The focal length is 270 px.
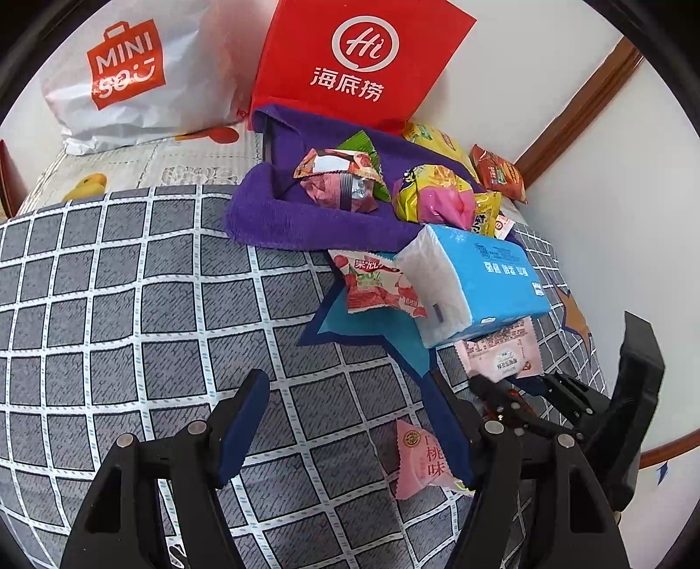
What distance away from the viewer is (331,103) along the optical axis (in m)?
0.279

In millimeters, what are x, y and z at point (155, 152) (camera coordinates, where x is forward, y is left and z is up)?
(203, 207, 166)

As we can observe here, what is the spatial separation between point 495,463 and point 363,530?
112 millimetres

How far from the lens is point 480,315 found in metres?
0.168

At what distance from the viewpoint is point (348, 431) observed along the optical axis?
0.149m

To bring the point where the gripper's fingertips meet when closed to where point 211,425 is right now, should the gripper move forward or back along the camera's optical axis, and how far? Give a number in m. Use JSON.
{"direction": "back", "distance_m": 0.059}

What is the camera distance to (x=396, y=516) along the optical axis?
0.411 ft

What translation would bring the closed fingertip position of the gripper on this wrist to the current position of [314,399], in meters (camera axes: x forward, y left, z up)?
(0.023, 0.018, -0.022)

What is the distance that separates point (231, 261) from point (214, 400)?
0.097m

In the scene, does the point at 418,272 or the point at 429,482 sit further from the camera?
the point at 418,272

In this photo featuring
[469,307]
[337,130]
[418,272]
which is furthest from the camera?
[337,130]

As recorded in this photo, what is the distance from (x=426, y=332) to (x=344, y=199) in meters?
0.122

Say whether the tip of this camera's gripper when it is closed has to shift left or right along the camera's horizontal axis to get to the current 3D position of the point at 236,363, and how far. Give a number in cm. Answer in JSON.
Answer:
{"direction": "left", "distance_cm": 6.3}

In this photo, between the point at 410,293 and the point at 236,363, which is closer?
the point at 236,363

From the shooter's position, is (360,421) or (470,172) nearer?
(360,421)

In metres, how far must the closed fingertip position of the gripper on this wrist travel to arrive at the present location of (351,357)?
0.047

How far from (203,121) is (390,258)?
0.276 meters

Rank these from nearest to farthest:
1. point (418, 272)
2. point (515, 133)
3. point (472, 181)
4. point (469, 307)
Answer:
point (469, 307)
point (418, 272)
point (472, 181)
point (515, 133)

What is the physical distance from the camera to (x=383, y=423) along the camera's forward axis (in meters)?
0.161

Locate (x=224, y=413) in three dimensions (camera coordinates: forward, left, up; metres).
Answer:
(0.078, 0.040, -0.037)

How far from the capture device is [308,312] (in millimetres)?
181

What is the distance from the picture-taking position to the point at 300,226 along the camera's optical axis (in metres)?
0.182

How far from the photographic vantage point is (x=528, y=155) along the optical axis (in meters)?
0.521

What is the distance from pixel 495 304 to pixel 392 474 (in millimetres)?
140

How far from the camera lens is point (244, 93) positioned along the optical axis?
262 millimetres

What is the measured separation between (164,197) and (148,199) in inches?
0.56

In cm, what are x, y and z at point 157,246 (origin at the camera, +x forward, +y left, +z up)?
(15.4, 13.3, 4.1)
